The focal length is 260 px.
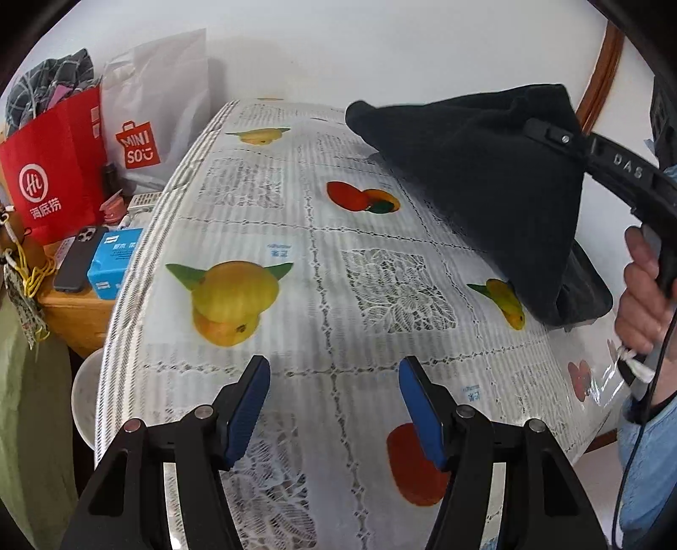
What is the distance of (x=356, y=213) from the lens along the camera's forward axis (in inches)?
9.40

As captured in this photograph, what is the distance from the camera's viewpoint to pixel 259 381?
101 mm

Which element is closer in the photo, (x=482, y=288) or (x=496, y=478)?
(x=496, y=478)

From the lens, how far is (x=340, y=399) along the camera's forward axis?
133 millimetres

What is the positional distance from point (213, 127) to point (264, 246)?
0.266 m

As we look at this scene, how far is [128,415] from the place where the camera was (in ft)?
0.301

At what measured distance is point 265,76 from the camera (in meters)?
0.385

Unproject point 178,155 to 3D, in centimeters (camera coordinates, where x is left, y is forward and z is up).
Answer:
(29.1, 37.1, 25.7)

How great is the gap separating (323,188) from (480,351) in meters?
0.210

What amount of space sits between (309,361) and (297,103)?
0.513m

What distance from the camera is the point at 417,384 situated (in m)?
0.092

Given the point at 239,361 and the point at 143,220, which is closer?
the point at 239,361

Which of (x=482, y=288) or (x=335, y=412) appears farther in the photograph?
(x=482, y=288)

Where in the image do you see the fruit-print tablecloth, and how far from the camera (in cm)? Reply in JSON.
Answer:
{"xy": [295, 262], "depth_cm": 18.3}

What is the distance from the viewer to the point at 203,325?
13.5 centimetres

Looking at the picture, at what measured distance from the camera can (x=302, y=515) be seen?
0.089m

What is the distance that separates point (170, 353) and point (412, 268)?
0.620 ft

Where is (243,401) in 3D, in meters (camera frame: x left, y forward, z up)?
(0.032, 0.081, -0.037)
